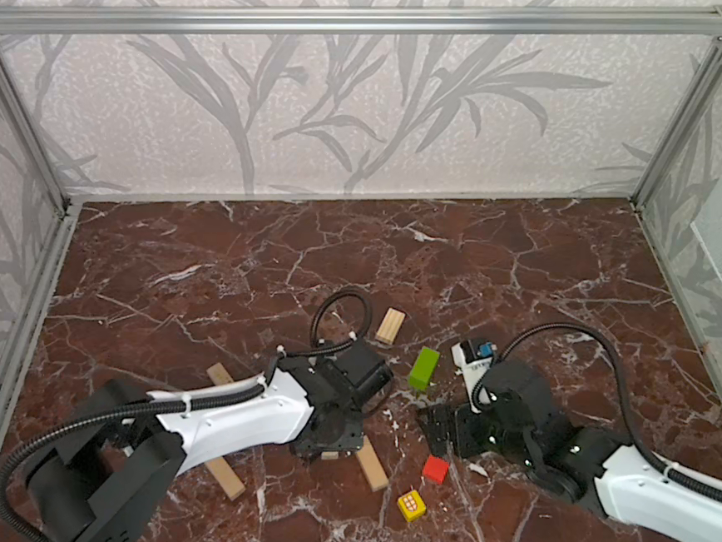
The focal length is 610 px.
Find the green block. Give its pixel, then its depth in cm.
(423, 366), 97.7 cm
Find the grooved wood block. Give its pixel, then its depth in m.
(393, 319), 1.042 m
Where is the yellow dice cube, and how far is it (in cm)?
(412, 505), 83.9 cm
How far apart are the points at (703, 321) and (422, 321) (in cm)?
51.4
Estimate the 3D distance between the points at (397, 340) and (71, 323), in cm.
56.0
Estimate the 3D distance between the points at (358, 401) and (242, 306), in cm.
40.9
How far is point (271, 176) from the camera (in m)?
1.246
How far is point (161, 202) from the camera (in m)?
1.261
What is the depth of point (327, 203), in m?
1.242
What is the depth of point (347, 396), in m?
0.698
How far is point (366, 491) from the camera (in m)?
0.874
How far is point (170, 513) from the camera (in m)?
0.854
